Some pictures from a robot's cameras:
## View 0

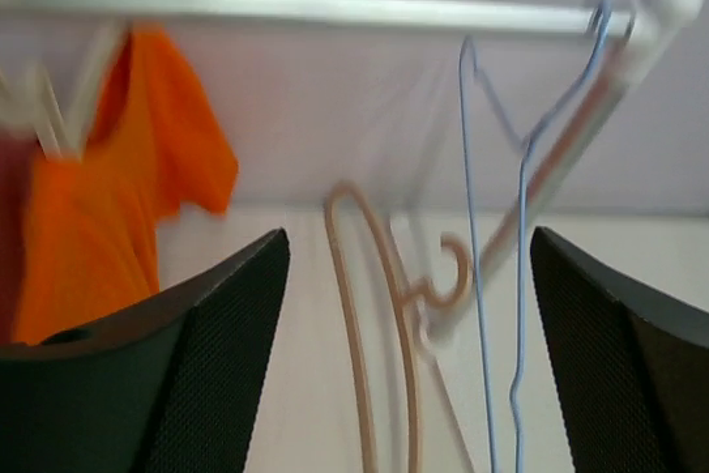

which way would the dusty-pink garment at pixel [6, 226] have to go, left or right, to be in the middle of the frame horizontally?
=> right
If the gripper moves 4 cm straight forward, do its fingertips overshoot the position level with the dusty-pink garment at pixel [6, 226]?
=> No.
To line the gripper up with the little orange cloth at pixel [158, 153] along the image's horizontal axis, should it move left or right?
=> left
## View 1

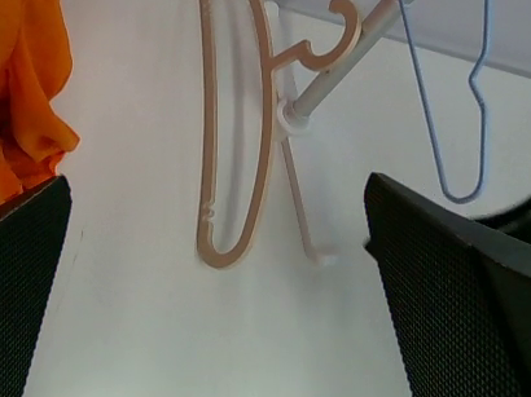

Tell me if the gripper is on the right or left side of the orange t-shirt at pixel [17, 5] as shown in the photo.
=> right
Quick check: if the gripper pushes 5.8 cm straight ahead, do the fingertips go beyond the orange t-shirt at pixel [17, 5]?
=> No.
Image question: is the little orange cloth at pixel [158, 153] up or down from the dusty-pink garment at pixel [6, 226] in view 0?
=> up
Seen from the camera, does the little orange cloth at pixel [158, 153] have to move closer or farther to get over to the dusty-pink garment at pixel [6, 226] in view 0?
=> closer
